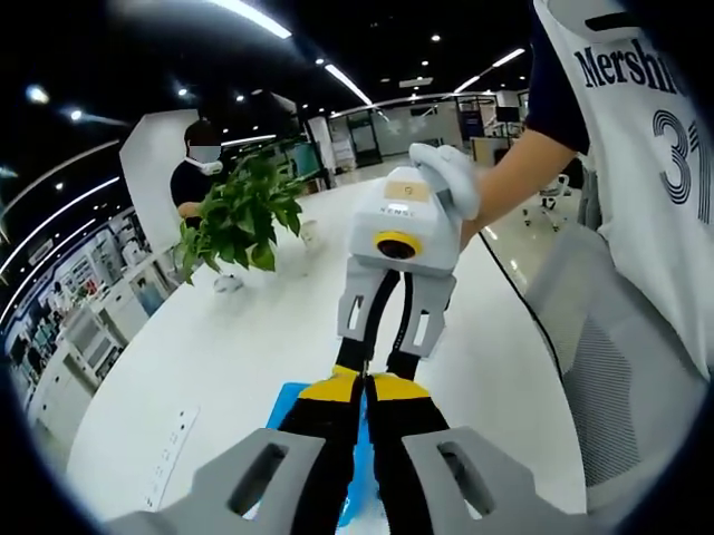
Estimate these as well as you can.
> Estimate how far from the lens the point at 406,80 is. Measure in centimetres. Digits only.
429
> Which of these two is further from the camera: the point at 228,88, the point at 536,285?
point at 228,88
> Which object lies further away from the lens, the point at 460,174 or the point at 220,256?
point at 220,256
